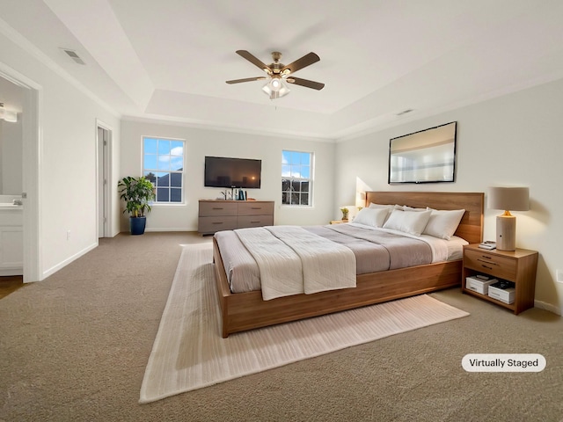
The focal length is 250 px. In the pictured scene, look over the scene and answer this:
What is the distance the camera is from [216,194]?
6.17 m

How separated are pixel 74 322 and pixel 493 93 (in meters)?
5.03

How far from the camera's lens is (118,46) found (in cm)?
293

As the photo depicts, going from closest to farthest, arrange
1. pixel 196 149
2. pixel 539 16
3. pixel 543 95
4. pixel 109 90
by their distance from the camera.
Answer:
pixel 539 16 → pixel 543 95 → pixel 109 90 → pixel 196 149

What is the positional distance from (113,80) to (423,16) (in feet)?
12.4

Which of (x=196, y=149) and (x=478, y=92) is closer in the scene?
(x=478, y=92)

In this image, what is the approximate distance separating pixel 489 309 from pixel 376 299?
1.12 metres

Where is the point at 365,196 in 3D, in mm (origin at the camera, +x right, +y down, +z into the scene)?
(1786, -309, 5336)

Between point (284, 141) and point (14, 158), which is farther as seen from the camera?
point (284, 141)

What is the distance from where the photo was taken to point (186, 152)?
593 centimetres

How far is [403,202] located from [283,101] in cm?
290

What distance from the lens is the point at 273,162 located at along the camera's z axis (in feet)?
21.4

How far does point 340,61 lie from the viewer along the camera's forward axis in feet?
10.7

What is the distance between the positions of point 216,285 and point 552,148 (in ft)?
12.5

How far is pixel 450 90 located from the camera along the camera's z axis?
3.28 meters

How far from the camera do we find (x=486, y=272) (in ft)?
8.84

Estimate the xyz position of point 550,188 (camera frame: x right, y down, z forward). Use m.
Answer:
(2.75, -0.23, 2.57)

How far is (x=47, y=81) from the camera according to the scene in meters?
2.95

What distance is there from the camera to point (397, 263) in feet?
8.72

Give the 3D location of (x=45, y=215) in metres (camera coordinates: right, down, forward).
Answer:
(-2.79, 0.06, 2.96)

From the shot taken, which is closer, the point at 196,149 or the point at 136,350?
the point at 136,350

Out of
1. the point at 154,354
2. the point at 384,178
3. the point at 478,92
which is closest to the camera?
the point at 154,354

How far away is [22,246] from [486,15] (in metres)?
5.50
